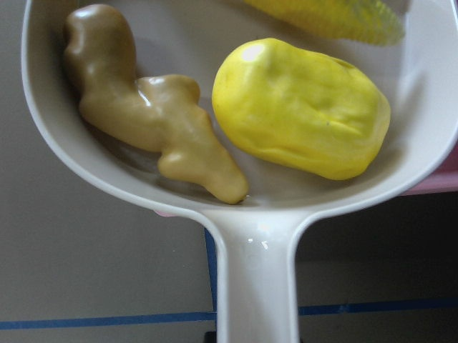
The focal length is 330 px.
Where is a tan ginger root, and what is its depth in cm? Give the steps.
Position in the image: (144, 107)
Opposite edges: (67, 33), (245, 196)
Apparent size = sqrt((245 - 67)**2 + (196 - 33)**2) = 241 px
Real size ~ 12.4 cm
Distance = focal length * real size / apparent size = 330 * 12.4 / 241 = 17.0 cm
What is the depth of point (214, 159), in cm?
16.6
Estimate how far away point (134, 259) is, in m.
0.380
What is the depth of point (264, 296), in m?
0.120
